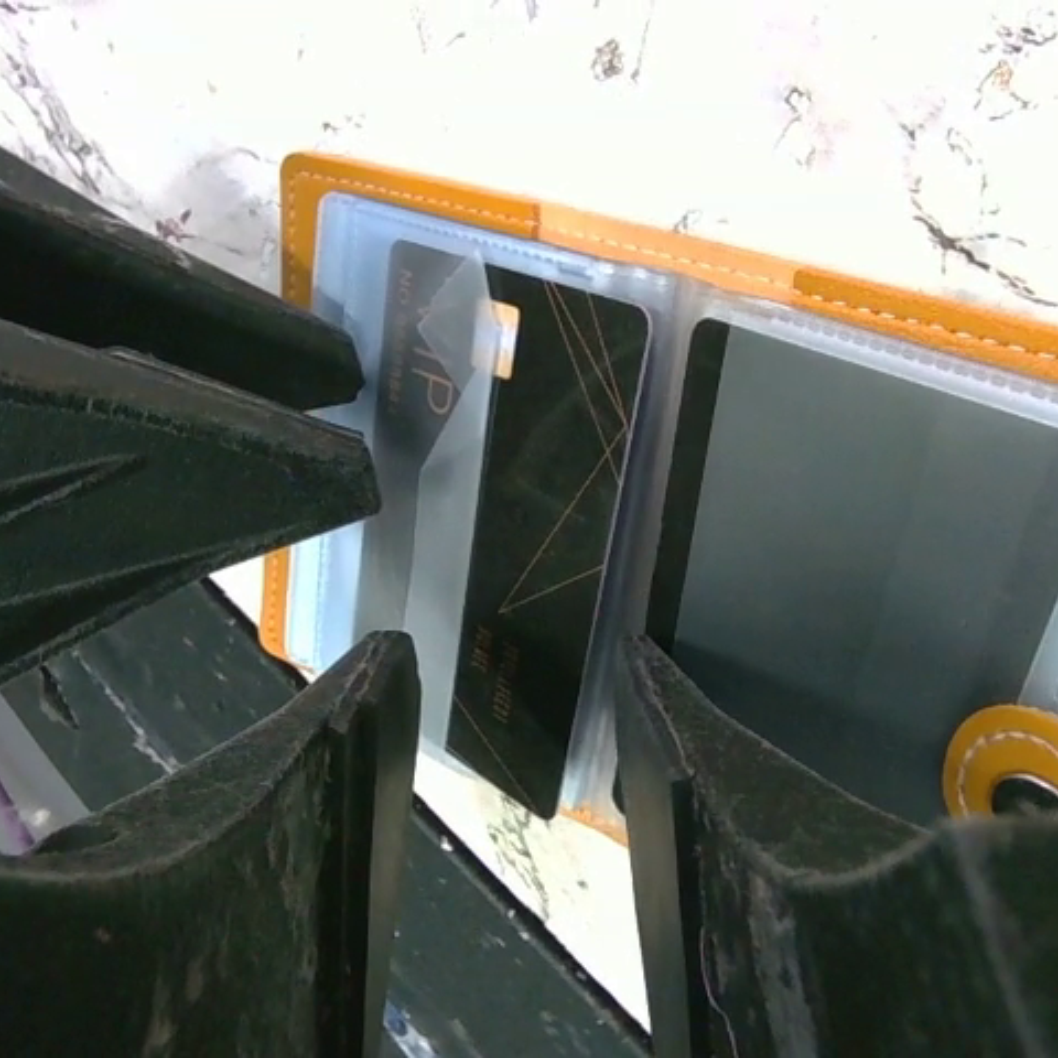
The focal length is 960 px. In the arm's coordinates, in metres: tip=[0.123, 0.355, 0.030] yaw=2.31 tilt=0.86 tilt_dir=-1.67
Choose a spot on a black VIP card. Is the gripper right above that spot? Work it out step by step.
Black VIP card: at (565, 395)
Going straight down, the gripper lands at: (537, 644)
Error right in the image ≈ 0.006 m
Error up in the image ≈ 0.041 m
Image right, in the arm's axes = (cos(yaw), sin(yaw)) = (cos(2.31), sin(2.31)) = (-0.674, 0.739)
Image up, in the arm's axes = (-sin(yaw), cos(yaw)) = (-0.739, -0.674)
Move = error right * image right + error up * image up = 0.006 * (-0.674, 0.739) + 0.041 * (-0.739, -0.674) = (-0.034, -0.023) m
Goal = tip + move = (0.123, 0.355) + (-0.034, -0.023) = (0.089, 0.332) m
Distance to move = sqrt((-0.034)^2 + (-0.023)^2) = 0.041 m
Lined up (within 0.02 m)? 0.041 >= 0.02, so no
